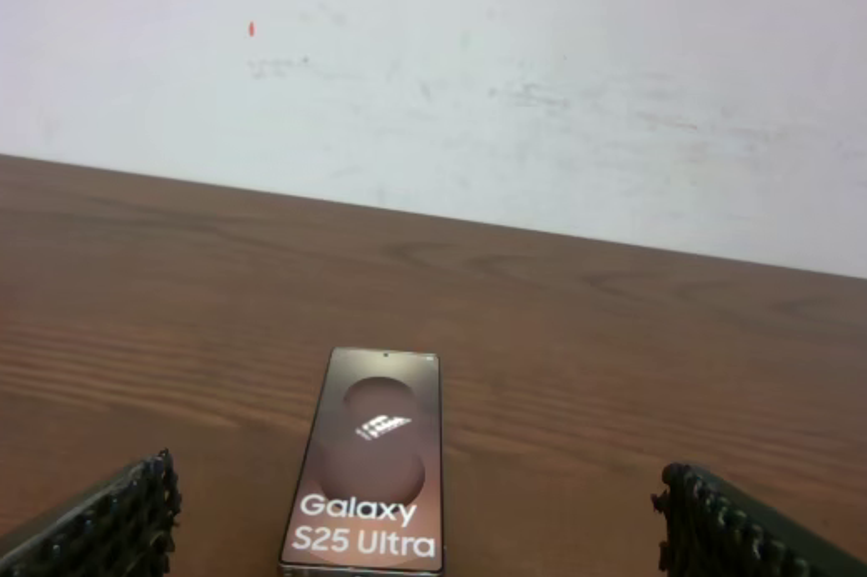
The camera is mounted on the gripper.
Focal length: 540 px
The in-plane displacement between the gripper axis and the phone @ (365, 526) amounts to 0.032 meters to the left and 0.140 meters down.
To be level with the phone, the gripper must still advance 0.115 meters.
